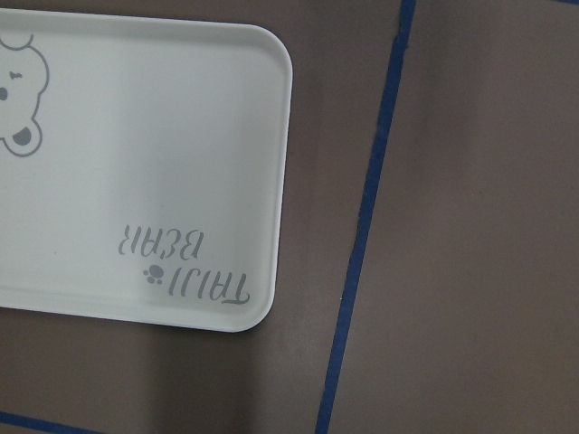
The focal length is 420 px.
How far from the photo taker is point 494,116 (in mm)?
299

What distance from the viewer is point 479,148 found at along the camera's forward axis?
30.3 centimetres

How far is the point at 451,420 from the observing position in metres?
0.330

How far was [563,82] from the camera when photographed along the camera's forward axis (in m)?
0.294

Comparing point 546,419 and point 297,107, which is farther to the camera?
point 546,419

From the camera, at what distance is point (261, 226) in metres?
0.316

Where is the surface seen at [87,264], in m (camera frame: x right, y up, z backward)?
(-0.159, -0.038, -0.328)

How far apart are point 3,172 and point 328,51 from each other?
0.865ft

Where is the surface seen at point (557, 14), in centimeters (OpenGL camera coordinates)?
(18.6, 14.0, -28.9)

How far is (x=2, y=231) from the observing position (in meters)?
0.328

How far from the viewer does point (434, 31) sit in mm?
294

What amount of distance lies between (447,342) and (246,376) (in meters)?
0.159

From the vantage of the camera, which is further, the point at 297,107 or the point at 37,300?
the point at 37,300

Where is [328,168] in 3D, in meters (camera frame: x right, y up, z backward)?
(0.028, 0.035, -0.309)

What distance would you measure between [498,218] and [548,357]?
117 millimetres

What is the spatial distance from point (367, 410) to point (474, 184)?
0.638ft

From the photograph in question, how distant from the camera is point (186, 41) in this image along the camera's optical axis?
30.1 cm

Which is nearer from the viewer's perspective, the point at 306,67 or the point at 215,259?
the point at 306,67

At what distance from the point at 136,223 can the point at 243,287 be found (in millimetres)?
96

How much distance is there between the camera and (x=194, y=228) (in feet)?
1.049

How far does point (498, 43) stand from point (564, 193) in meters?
0.118
